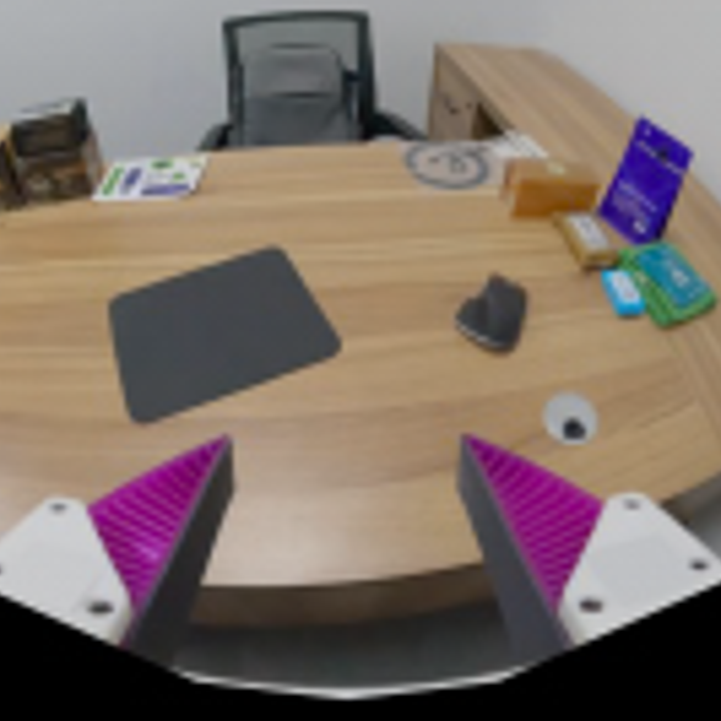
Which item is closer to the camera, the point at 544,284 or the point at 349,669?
the point at 544,284

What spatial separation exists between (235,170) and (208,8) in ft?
4.011

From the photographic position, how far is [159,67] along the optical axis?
1546mm

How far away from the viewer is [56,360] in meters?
0.508

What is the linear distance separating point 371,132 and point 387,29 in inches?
27.39

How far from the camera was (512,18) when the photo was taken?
1.534 meters

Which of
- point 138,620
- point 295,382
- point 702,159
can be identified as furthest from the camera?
point 702,159

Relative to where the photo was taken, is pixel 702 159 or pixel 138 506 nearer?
pixel 138 506

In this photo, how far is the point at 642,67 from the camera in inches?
37.95

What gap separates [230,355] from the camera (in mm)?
536

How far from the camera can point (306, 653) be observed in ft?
3.086

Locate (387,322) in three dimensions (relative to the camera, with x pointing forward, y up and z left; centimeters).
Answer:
(57.9, 4.6, -3.3)

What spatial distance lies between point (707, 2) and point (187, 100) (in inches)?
76.15

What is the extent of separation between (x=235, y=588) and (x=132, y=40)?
196.4 cm

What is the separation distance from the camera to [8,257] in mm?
610

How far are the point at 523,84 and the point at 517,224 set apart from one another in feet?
2.404

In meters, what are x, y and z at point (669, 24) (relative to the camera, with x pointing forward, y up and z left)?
(0.784, 0.807, -0.827)

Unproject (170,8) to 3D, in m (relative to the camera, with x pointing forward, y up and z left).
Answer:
(1.351, 1.328, 0.748)

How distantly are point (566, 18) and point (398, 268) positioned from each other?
4.538 ft

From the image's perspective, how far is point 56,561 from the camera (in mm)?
79

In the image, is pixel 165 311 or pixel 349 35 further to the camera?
pixel 349 35

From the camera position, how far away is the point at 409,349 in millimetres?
555

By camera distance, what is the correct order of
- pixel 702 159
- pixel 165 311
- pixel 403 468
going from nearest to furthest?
1. pixel 403 468
2. pixel 165 311
3. pixel 702 159
